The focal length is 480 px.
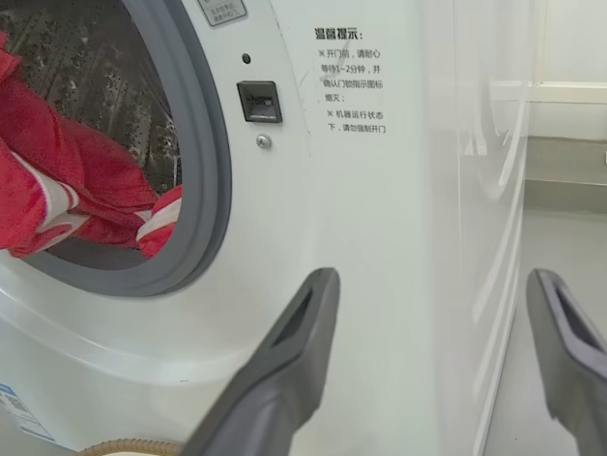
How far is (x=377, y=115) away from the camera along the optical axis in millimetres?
204

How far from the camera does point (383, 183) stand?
0.222 meters

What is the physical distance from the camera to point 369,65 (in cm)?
19.4

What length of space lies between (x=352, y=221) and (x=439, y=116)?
0.229ft

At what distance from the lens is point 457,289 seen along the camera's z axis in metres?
0.280

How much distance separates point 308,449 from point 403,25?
0.336m

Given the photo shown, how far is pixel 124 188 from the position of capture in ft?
1.366

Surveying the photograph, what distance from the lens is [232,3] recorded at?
9.11 inches

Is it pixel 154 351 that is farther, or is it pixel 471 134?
pixel 154 351

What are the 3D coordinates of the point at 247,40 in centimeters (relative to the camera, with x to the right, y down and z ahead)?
(-2.7, -9.2, 23.9)

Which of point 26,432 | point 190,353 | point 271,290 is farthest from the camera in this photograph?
point 26,432

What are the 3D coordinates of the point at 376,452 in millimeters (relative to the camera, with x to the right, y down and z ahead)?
(53, 165, 350)

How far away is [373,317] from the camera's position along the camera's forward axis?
0.274 metres

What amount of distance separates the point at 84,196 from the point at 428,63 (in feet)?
0.876

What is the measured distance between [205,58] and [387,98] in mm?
110

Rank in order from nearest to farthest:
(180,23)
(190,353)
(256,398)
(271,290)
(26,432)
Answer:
(256,398)
(180,23)
(271,290)
(190,353)
(26,432)

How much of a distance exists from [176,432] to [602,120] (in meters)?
0.946

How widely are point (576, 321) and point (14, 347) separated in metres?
0.575

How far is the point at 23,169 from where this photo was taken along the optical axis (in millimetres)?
304

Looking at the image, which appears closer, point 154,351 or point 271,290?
point 271,290

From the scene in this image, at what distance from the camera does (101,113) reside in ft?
2.145

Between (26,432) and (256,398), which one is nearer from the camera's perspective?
(256,398)

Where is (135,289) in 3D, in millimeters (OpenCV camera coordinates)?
(-129, 48, 412)
